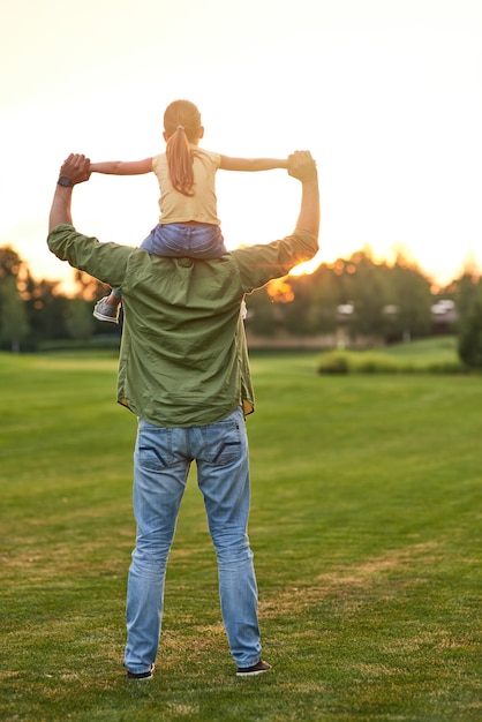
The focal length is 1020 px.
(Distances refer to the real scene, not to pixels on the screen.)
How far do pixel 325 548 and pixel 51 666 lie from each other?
5.22 m

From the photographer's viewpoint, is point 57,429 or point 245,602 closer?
point 245,602

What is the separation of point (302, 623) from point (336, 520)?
244 inches

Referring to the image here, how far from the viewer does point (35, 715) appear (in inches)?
153

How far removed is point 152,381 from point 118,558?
524cm

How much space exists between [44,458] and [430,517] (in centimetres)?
1129

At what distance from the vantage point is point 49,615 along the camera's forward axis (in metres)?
6.31

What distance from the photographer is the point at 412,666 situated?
462 cm

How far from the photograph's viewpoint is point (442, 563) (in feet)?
27.5

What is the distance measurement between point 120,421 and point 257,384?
34.7 feet

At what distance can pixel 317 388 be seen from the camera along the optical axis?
36.2m

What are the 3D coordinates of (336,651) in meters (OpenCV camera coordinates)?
(0.47, 1.42, 5.00)

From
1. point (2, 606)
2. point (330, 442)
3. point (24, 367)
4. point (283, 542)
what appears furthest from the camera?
point (24, 367)

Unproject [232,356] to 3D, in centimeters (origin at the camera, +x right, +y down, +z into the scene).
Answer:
(-4, -2, 446)

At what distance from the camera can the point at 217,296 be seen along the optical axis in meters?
4.37

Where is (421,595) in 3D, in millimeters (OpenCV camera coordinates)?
(1205, 1566, 6820)

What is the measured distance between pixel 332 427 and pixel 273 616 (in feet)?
69.5

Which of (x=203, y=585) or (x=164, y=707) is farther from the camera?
(x=203, y=585)

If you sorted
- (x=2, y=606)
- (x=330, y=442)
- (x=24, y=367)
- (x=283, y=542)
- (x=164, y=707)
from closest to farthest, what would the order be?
(x=164, y=707)
(x=2, y=606)
(x=283, y=542)
(x=330, y=442)
(x=24, y=367)

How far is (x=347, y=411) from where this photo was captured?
100 ft

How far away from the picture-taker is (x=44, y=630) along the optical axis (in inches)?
227

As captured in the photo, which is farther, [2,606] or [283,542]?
[283,542]

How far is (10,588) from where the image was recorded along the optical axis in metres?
7.40
